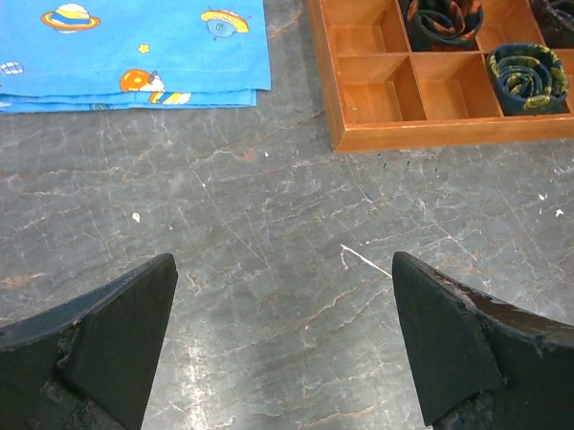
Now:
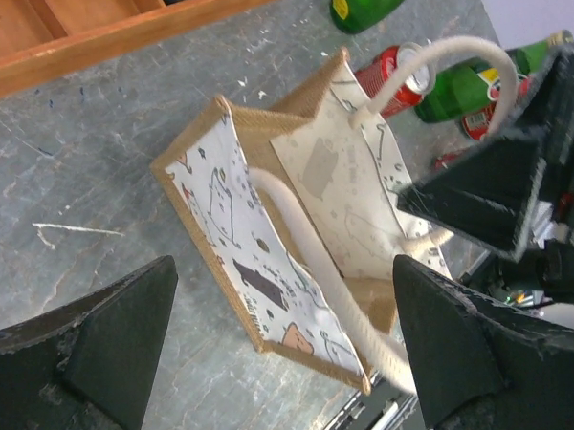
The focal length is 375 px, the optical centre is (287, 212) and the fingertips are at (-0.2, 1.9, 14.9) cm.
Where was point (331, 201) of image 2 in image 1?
out of view
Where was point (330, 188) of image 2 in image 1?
out of view
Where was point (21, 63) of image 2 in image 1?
[390, 129]
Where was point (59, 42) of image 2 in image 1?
[419, 122]
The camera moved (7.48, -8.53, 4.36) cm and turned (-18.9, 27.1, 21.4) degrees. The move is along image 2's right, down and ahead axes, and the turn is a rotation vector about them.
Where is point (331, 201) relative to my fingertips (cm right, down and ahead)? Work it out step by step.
Match in image 1: out of view, so can't triangulate
Estimated depth ≈ 37.6 cm
Right of the camera = (x − centre x) × depth ÷ focal length = (331 − 287) × 37.6 ÷ 375 = 4.4 cm
Down from the camera = (y − centre y) × depth ÷ focal length = (201 − 212) × 37.6 ÷ 375 = -1.1 cm
Offset = (right, down, depth) − fingertips = (4.4, -1.1, 37.6) − (-0.2, 1.9, 14.9) = (4.6, -3.0, 22.7) cm
Is that point where the fingertips would close? no
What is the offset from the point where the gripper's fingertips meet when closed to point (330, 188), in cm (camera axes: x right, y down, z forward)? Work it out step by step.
Match in image 1: out of view, so can't triangulate
Estimated depth ≈ 36.9 cm
Right of the camera = (x − centre x) × depth ÷ focal length = (330 − 287) × 36.9 ÷ 375 = 4.2 cm
Down from the camera = (y − centre y) × depth ÷ focal length = (188 − 212) × 36.9 ÷ 375 = -2.4 cm
Offset = (right, down, depth) − fingertips = (4.2, -2.4, 36.9) − (-0.2, 1.9, 14.9) = (4.4, -4.3, 22.0) cm
Is that point where the fingertips would close? no
